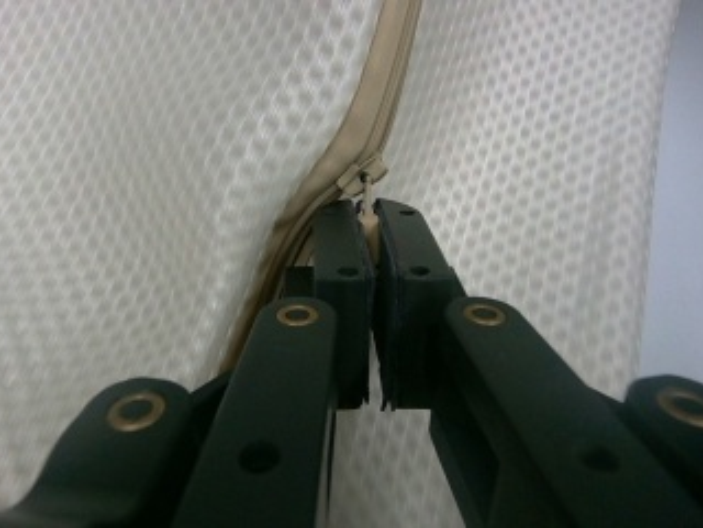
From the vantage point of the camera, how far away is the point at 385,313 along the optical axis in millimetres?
78

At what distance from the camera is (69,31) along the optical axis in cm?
12.8

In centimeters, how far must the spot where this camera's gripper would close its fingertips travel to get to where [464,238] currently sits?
2.6

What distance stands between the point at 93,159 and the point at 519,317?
111 mm

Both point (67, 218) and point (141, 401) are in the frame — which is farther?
point (67, 218)

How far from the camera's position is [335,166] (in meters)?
0.098

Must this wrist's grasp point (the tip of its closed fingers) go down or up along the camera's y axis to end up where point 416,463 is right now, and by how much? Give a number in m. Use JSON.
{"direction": "down", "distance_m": 0.038}

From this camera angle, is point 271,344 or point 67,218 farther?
point 67,218

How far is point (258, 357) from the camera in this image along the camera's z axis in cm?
6.0

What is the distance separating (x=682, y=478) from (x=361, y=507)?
6.9cm

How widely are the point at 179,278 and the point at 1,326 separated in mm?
41

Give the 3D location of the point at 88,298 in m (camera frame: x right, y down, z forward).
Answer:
(-0.062, 0.008, 0.110)

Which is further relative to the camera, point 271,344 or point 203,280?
point 203,280

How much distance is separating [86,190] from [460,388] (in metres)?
0.106

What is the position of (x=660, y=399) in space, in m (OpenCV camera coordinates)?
(0.036, 0.016, 0.056)

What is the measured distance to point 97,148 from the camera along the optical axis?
0.122 metres

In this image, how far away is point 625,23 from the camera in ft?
0.411

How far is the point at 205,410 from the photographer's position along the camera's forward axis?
0.059 metres

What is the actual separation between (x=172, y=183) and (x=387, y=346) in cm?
7.1

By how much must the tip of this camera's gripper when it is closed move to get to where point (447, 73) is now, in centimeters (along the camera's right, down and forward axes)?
(2.0, -5.7, 1.5)

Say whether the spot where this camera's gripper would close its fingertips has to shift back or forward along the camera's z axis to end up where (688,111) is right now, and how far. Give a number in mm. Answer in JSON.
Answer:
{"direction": "forward", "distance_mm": 53}

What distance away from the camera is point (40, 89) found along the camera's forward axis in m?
0.125

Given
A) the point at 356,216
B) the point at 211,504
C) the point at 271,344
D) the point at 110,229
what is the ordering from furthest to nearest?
the point at 110,229 > the point at 356,216 > the point at 271,344 > the point at 211,504

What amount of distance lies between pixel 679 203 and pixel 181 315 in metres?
0.150

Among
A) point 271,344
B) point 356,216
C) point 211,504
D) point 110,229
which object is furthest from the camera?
point 110,229

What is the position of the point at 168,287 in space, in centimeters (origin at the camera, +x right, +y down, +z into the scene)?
(-4.3, 0.5, 11.1)

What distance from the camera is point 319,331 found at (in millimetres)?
65
